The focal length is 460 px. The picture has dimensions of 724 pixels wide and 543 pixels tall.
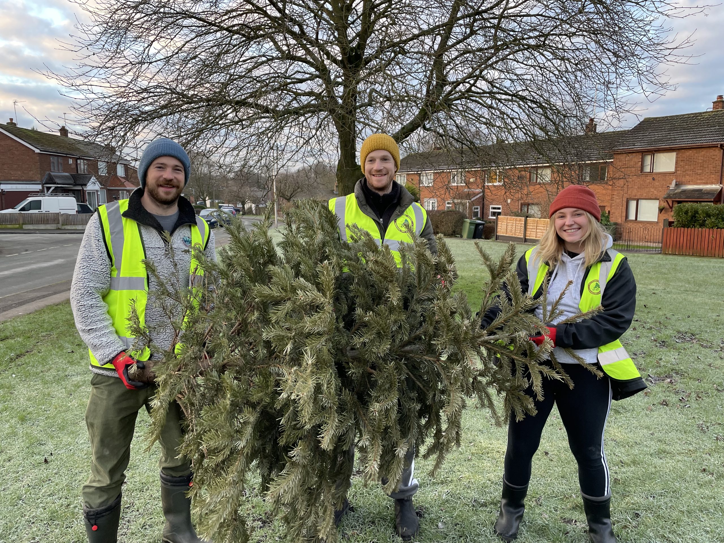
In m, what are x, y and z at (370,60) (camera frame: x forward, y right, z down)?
(7.28, 0.14, -3.35)

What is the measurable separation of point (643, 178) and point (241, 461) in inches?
1312

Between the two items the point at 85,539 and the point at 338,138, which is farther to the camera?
the point at 338,138

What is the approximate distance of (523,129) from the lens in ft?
27.7

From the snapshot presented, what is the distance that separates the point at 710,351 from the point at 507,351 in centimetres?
684

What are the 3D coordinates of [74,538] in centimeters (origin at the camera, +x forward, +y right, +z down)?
(291, -183, 170)

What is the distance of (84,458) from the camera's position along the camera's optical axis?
391cm

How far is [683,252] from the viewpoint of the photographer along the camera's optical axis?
19938 mm

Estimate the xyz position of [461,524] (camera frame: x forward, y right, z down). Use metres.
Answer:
(3.11, 0.67, 1.72)

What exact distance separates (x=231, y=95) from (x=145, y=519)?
6525 millimetres

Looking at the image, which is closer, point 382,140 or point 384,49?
point 382,140

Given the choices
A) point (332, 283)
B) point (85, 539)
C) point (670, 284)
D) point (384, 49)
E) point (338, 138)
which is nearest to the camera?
point (332, 283)

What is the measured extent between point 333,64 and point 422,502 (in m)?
7.06

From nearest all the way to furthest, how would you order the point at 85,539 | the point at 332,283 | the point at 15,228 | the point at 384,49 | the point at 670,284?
the point at 332,283 → the point at 85,539 → the point at 384,49 → the point at 670,284 → the point at 15,228

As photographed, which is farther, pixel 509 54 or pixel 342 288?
pixel 509 54

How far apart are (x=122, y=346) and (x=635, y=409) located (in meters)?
5.01

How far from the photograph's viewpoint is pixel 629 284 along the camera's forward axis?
8.80ft

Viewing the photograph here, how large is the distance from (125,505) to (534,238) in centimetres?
2550

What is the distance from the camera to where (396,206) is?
10.3 feet

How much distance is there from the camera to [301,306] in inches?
67.7

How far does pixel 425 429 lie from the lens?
2.05 metres

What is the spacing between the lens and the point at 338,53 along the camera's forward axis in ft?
26.8

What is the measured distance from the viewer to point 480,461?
392 cm
